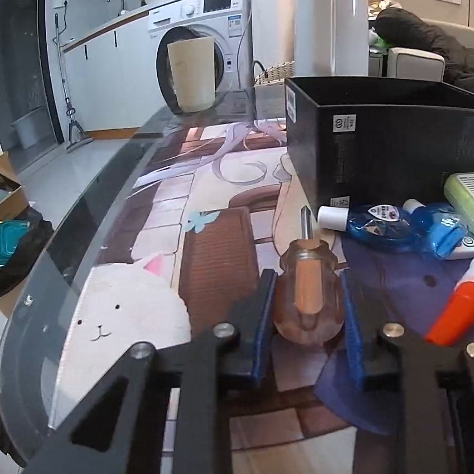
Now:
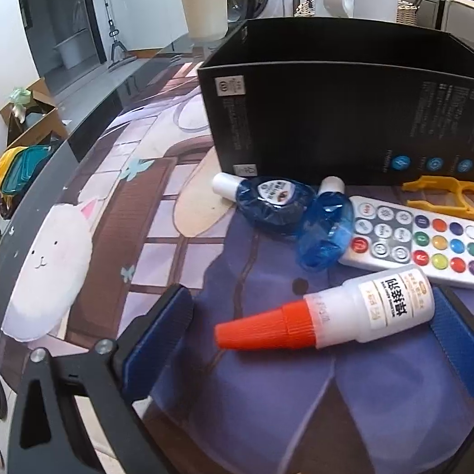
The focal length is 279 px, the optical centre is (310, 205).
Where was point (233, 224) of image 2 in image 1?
[346, 249]
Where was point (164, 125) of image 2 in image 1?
[209, 181]
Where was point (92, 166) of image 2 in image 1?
[135, 222]
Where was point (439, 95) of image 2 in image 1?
[473, 126]
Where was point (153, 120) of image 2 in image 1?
[191, 177]
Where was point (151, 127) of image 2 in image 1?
[192, 183]
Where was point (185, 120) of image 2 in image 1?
[231, 175]
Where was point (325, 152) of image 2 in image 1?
[404, 179]
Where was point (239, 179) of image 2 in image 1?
[344, 209]
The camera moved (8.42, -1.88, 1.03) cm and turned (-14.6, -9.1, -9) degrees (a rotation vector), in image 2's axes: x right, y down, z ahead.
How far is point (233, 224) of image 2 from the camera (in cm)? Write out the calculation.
Match in image 1: (346, 249)
Lens distortion: small
With the camera's turn undone = (346, 249) rotated by (14.6, 9.1, 9) degrees = (390, 187)
Disparity in x = 390 − 233 = 157 px
Pixels from centre = 390 − 310 = 80 px
Depth = (focal length × move right − pixels from centre × move ahead) / disparity = (279 × 8.42 − 80 × 1.03) / 157 = (2349.18 − 82.4) / 157 = 2266.78 / 157 = 14.4 cm
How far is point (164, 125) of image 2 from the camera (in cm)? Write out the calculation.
Match in image 1: (209, 181)
Lens distortion: too large to triangulate
Estimated depth ≈ 20.8 cm
